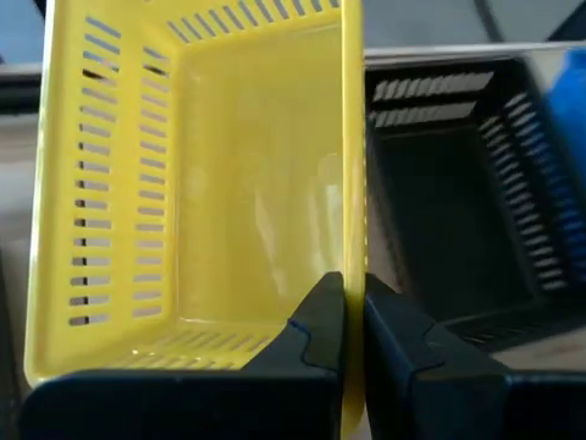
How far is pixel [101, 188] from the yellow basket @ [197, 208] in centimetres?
It's about 4.0 centimeters.
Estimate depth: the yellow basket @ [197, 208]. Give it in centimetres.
Roughly 18.1 centimeters from the viewpoint.
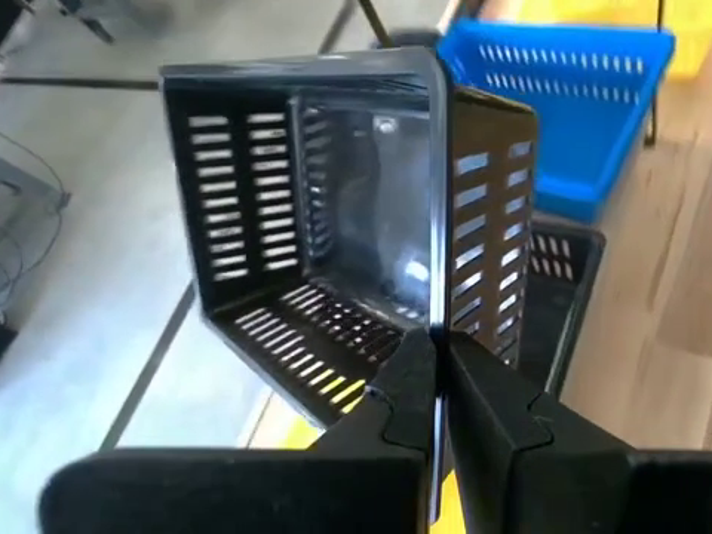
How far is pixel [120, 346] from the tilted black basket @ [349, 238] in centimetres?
It's about 201.2 centimeters.
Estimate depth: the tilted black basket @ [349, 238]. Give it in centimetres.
Roughly 22.9 centimeters from the viewpoint.
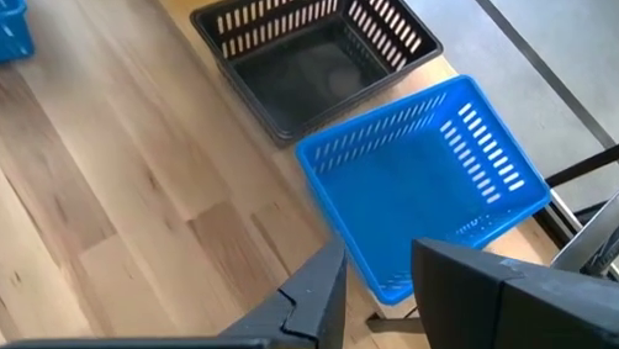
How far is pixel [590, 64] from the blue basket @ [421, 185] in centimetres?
It's about 194.3 centimeters.
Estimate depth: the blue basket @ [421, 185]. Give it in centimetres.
Roughly 34.0 centimeters from the viewpoint.
